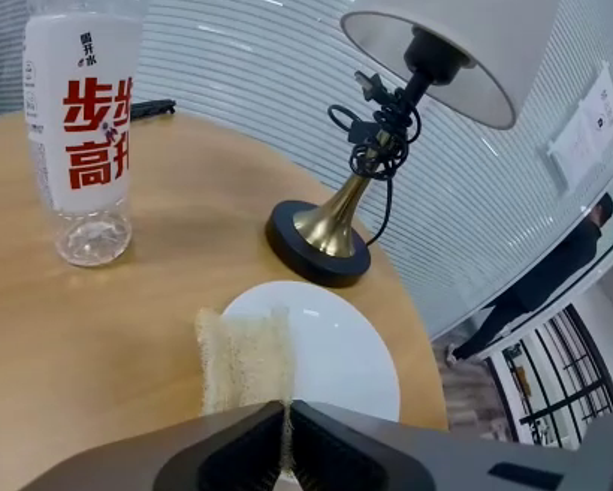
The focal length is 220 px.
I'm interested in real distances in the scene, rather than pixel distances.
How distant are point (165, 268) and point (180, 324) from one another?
0.054 m

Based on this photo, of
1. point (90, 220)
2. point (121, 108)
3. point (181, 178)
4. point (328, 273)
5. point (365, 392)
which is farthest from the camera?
point (181, 178)

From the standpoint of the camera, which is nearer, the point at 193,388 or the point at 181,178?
the point at 193,388

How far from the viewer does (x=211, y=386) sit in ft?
0.359

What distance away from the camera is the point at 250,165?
0.399 meters

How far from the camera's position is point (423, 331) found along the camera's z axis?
0.261 m

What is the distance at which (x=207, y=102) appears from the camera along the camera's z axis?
54.6cm

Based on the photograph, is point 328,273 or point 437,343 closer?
point 328,273

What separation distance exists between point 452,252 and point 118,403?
3.675ft

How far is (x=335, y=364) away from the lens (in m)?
0.161

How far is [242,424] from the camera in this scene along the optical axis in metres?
0.068

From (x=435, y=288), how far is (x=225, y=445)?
120.5 centimetres

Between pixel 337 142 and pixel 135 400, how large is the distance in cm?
71.3

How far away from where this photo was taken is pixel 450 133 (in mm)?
641

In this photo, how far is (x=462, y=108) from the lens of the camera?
20.6 cm

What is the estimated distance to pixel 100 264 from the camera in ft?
0.440

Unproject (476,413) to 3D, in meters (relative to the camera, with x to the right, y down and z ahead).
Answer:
(1.253, 1.111, 1.142)

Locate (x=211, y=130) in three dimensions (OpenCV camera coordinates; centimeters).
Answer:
(-20.8, -26.8, 47.7)

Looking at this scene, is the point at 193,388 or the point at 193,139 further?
the point at 193,139

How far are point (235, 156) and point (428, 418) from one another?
0.475 meters

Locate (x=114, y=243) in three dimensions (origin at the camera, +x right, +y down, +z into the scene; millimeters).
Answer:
(-151, -8, 145)

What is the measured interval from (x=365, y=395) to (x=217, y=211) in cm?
23.9

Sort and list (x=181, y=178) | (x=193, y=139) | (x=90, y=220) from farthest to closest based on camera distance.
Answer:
(x=193, y=139), (x=181, y=178), (x=90, y=220)
